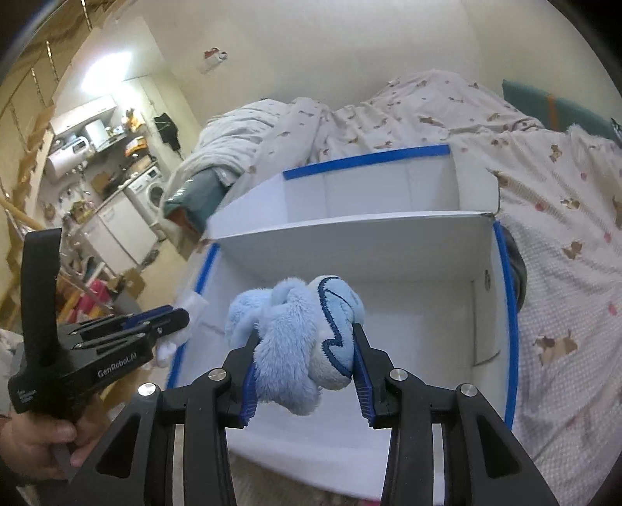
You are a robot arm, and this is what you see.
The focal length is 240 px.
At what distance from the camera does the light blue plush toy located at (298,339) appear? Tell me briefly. I'd estimate 9.3 cm.
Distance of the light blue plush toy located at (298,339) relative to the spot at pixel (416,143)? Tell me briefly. It's about 81.1 cm.
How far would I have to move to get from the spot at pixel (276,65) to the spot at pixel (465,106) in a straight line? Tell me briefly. My estimate is 117.0 cm.
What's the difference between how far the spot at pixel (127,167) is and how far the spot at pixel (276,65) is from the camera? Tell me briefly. Looks like 102.5 cm.
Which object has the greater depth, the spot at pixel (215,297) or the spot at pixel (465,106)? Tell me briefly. The spot at pixel (465,106) is deeper.
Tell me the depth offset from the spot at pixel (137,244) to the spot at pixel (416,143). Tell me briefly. Approximately -150.3 cm.
